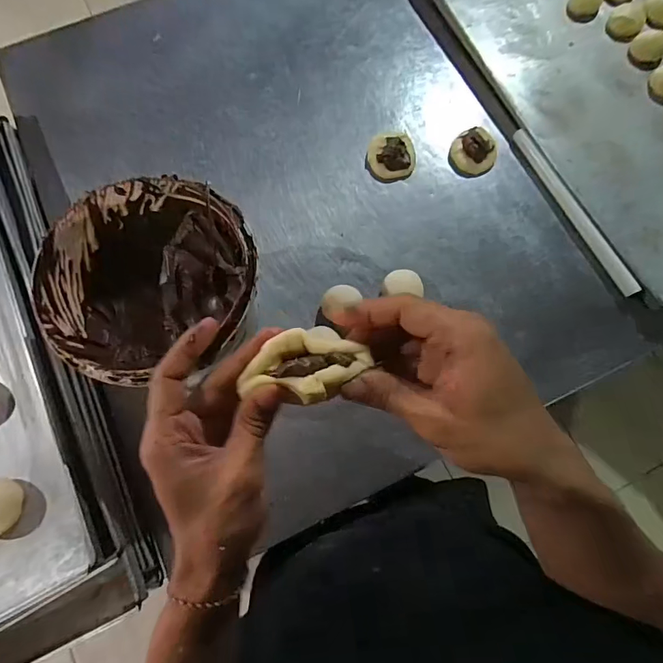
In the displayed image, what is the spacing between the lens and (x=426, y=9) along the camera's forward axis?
73.8 cm

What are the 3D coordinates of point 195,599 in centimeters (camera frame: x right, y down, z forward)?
(-7.6, 15.1, 24.5)

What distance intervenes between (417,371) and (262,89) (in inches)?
24.55

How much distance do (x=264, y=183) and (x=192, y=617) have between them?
567 millimetres

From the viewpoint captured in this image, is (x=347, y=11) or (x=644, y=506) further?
(x=644, y=506)

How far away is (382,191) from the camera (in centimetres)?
66.0

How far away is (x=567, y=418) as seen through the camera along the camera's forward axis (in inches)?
59.00

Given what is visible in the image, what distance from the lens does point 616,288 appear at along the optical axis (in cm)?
59.8

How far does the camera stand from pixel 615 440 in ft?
4.654

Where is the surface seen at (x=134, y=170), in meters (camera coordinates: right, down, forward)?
(-0.303, -0.248, 0.660)

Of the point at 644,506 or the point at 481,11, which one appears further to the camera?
the point at 644,506

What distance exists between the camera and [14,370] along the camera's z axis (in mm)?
513

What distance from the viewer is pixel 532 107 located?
0.679m

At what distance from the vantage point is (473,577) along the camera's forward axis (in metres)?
0.377

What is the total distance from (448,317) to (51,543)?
1.605 feet

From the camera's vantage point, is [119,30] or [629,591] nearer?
[629,591]

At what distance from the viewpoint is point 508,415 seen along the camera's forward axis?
9.37 inches

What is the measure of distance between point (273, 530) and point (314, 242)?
39.1 centimetres

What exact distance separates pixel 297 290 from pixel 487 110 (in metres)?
0.425

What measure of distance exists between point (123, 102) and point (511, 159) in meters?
0.623

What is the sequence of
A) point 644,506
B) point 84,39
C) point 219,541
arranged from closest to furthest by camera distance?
point 219,541
point 84,39
point 644,506

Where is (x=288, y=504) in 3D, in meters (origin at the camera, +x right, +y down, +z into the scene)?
(-0.054, 0.214, 0.540)

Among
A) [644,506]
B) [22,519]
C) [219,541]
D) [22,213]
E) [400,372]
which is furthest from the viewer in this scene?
[644,506]
